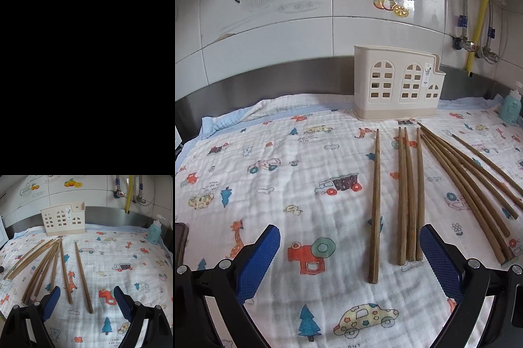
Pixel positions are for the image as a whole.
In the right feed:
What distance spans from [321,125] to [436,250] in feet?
0.931

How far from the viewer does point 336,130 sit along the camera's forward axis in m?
0.300

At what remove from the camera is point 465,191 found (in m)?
0.190

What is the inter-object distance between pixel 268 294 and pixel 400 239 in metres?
0.128

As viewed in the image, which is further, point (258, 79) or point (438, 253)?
point (258, 79)

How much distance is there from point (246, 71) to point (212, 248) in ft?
1.279

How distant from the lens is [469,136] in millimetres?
302

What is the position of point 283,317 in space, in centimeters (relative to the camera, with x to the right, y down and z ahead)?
(-5.2, 11.3, 9.9)

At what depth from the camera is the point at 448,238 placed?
151 mm

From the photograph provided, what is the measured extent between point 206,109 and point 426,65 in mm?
516

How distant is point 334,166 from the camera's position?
230mm

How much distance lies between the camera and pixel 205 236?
0.145 m

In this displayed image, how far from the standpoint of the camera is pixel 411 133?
11.58 inches

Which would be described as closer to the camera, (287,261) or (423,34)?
(287,261)

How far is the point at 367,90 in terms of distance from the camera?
0.290m

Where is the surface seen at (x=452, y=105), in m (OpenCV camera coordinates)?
(0.310, -0.206, 0.438)

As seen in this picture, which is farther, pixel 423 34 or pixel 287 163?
pixel 423 34

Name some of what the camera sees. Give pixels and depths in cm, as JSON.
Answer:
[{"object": "single chopstick", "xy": [376, 203], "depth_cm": 18.0}, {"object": "cartoon-print cloth", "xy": [296, 174], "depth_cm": 22.0}, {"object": "cream utensil holder", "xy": [395, 82], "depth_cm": 28.3}]
